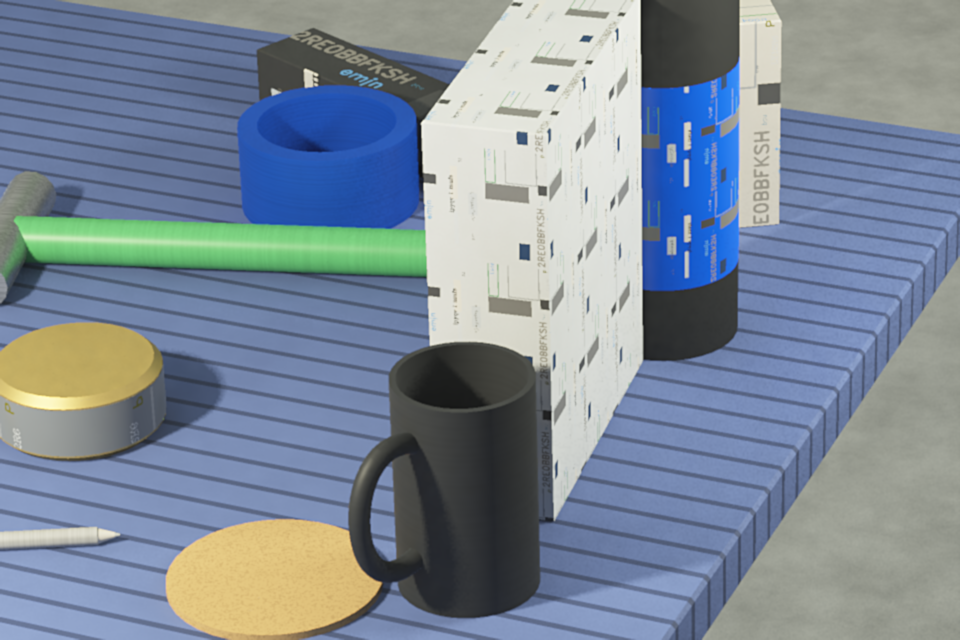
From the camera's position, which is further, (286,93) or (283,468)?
(286,93)

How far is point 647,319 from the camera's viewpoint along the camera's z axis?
1.829m

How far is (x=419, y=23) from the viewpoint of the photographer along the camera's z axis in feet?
13.115

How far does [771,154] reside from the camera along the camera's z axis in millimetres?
1950

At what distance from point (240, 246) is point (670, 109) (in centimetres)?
27.1

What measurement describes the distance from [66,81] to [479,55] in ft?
1.753

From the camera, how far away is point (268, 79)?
6.916ft

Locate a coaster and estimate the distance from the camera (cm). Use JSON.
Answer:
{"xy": [270, 581], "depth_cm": 165.7}

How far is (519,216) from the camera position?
1.634 m

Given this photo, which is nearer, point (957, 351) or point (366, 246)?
point (366, 246)

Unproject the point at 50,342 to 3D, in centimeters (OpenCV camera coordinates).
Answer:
(-21.1, 1.1, 180.0)

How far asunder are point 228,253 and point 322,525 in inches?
10.51

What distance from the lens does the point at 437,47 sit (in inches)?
155.06

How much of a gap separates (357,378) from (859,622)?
3.801 feet

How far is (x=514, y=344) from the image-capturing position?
166.5 centimetres

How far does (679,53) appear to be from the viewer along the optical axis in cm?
176.1

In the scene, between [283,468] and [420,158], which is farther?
[420,158]

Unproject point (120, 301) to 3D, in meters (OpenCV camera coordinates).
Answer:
(-0.188, -0.010, 1.913)

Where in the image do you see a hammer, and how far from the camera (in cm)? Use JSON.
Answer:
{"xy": [191, 242], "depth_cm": 192.7}
